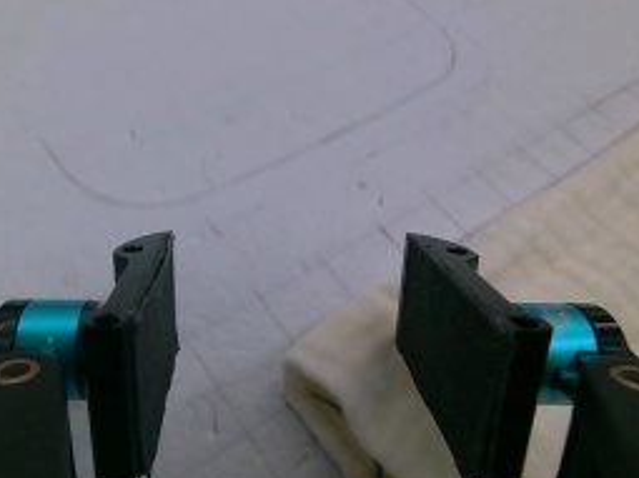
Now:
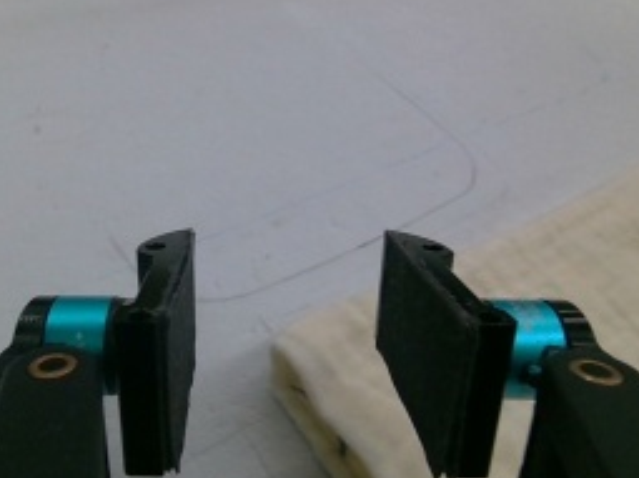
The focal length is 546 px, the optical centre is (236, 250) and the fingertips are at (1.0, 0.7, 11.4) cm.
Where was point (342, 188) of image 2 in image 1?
[304, 79]
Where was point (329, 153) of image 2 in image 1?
[291, 41]
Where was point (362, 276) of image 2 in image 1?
[325, 173]
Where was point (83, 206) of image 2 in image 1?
[13, 111]
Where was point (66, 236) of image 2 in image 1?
out of view
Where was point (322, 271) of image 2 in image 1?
[279, 169]
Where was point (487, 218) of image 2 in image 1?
[468, 105]
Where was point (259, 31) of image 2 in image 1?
out of view
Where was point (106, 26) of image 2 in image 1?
out of view
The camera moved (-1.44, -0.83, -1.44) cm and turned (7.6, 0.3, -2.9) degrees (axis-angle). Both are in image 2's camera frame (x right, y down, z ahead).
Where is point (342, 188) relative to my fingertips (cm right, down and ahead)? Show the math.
In image 1: (304, 79)
Lens distortion: small
Corrected for the turn = (304, 79) rotated by (-7.6, -0.3, 2.9) degrees = (306, 159)
Shift in x = 306 − 342 = -36 px
Pixels from centre = 306 − 236 = 70 px
Depth = (focal length × move right − pixels from centre × move ahead) ÷ shift = (546 × (-1.44) − 70 × (-1.44)) ÷ (-36) = (-786.24 − (-100.8)) ÷ (-36) = -685.44 ÷ (-36) = 19.0 cm
Right of the camera = (x − centre x) × depth ÷ focal length = (342 − 236) × 19.0 ÷ 546 = 3.7 cm
Down from the camera = (y − centre y) × depth ÷ focal length = (188 − 250) × 19.0 ÷ 546 = -2.2 cm
Offset = (right, down, depth) − fingertips = (3.7, -2.2, 19.0) − (1.0, 0.7, 11.4) = (2.7, -2.9, 7.6) cm
Between the fingers? no
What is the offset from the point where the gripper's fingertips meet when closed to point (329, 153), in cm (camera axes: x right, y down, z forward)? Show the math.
In image 1: (291, 41)
Lens distortion: small
Corrected for the turn = (291, 41) rotated by (-7.6, -0.3, 2.9) degrees = (294, 123)
Shift in x = 294 − 329 = -35 px
Pixels from centre = 294 − 236 = 58 px
Depth = (focal length × move right − pixels from centre × move ahead) ÷ shift = (546 × (-1.44) − 58 × (-1.44)) ÷ (-35) = (-786.24 − (-83.52)) ÷ (-35) = -702.72 ÷ (-35) = 20.1 cm
Right of the camera = (x − centre x) × depth ÷ focal length = (329 − 236) × 20.1 ÷ 546 = 3.4 cm
Down from the camera = (y − centre y) × depth ÷ focal length = (153 − 250) × 20.1 ÷ 546 = -3.6 cm
Offset = (right, down, depth) − fingertips = (3.4, -3.6, 20.1) − (1.0, 0.7, 11.4) = (2.4, -4.3, 8.7) cm
Between the fingers? no
